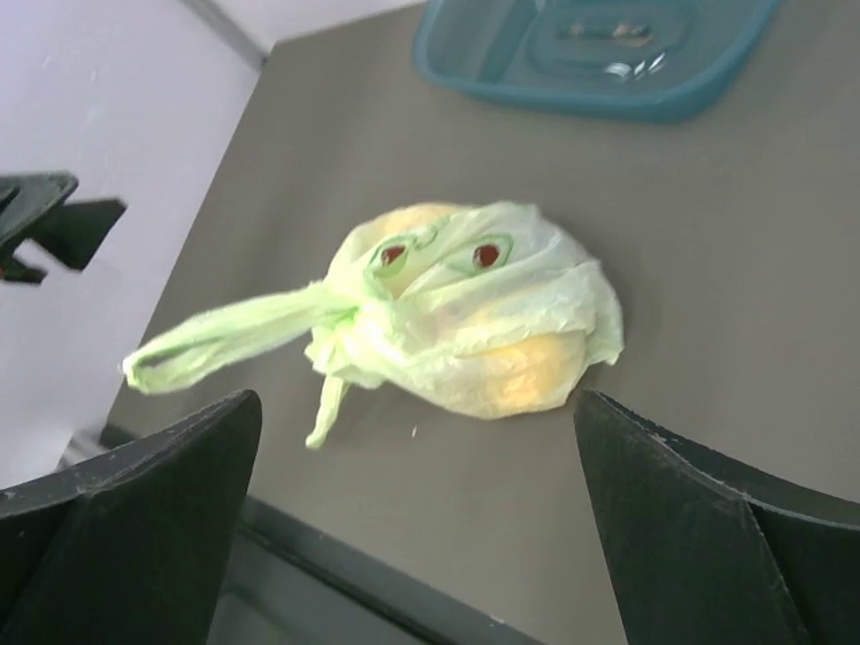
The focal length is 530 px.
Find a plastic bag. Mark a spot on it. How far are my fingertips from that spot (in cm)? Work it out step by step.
Where the fingertips would meet: at (416, 398), depth ≈ 14.9 cm
Plastic bag: at (479, 309), depth ≈ 39.3 cm
Ahead = object depth - fingertip depth = 39.3 - 14.9 = 24.4 cm
Right of the fingertips ≈ 4.0 cm
Down from the fingertips ≈ -3.3 cm
Total distance = sqrt(ahead^2 + right^2 + down^2) = sqrt(24.4^2 + 4.0^2 + (-3.3)^2) = 24.9 cm
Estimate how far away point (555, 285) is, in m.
0.399
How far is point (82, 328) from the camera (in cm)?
81.9
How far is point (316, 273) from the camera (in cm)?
65.6
